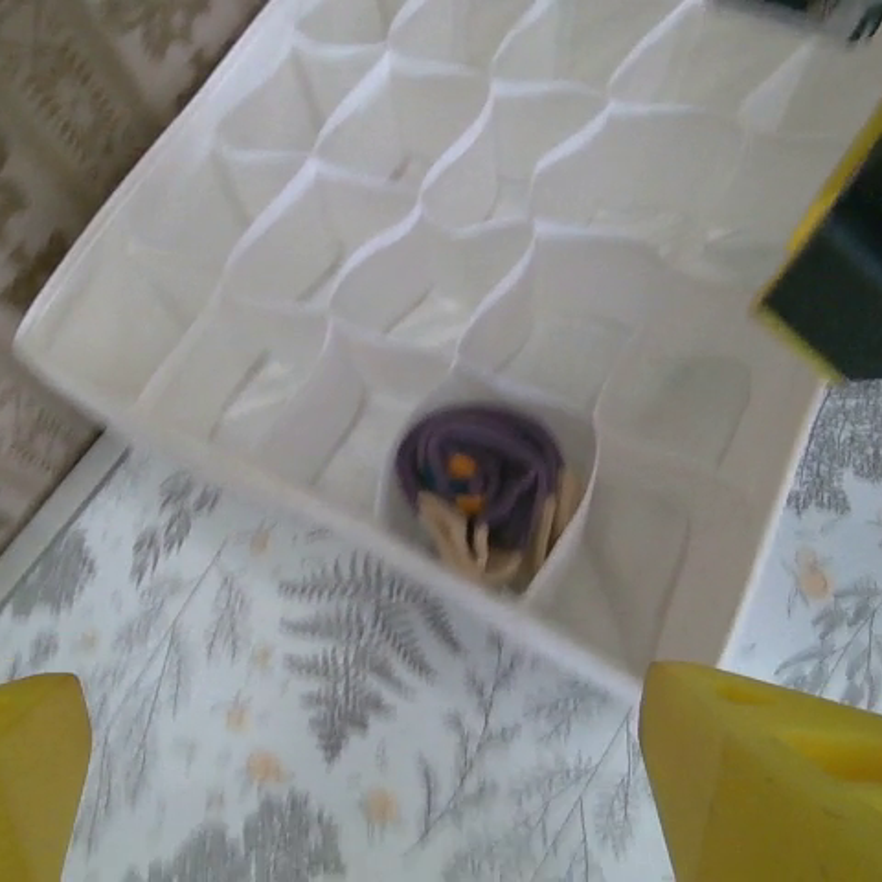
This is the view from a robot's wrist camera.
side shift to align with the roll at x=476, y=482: right 4.9 cm
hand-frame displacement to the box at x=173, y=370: left 8.1 cm, down 4.3 cm, forward 24.2 cm
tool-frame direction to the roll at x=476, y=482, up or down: down
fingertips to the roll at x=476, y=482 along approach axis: 17.3 cm
